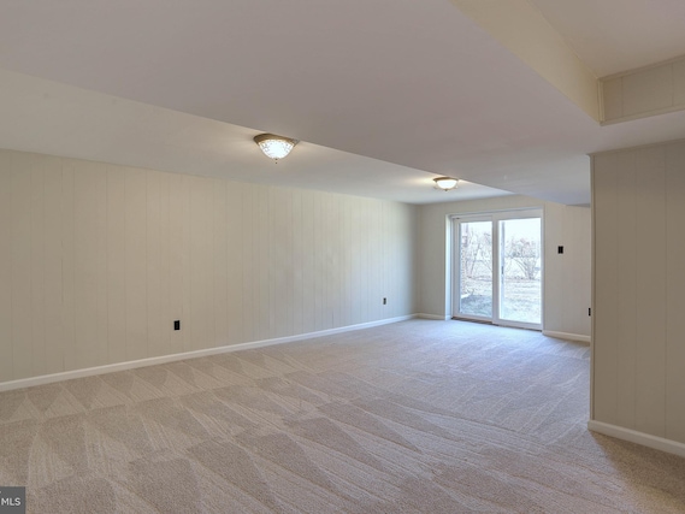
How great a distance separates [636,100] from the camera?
2.15 meters

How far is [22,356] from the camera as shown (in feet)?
12.2

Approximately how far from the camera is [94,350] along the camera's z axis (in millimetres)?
4151

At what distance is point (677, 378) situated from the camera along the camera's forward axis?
2.65 metres

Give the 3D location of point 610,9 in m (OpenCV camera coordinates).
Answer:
(1.05, -0.98, 1.59)

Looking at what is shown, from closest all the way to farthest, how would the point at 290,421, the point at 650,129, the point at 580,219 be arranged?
the point at 650,129
the point at 290,421
the point at 580,219

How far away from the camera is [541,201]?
6487mm

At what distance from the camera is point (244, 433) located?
2789 mm

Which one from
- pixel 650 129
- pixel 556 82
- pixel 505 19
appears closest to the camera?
pixel 505 19

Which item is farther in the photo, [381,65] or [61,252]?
[61,252]

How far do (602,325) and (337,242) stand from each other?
13.8 ft

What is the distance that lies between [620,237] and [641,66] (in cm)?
124

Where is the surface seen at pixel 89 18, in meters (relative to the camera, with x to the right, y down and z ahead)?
(-0.78, -0.74, 1.19)

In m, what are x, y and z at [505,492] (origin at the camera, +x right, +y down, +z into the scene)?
(0.87, 1.27, 2.16)

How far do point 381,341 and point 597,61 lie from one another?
14.7 ft

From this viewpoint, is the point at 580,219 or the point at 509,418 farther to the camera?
the point at 580,219

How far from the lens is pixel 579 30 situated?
175 centimetres

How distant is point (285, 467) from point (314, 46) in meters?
2.25

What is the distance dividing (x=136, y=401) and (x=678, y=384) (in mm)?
4059

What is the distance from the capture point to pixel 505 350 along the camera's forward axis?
532 cm

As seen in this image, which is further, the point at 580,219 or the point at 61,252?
the point at 580,219

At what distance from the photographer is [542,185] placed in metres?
4.36

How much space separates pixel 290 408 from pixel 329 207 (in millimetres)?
3797
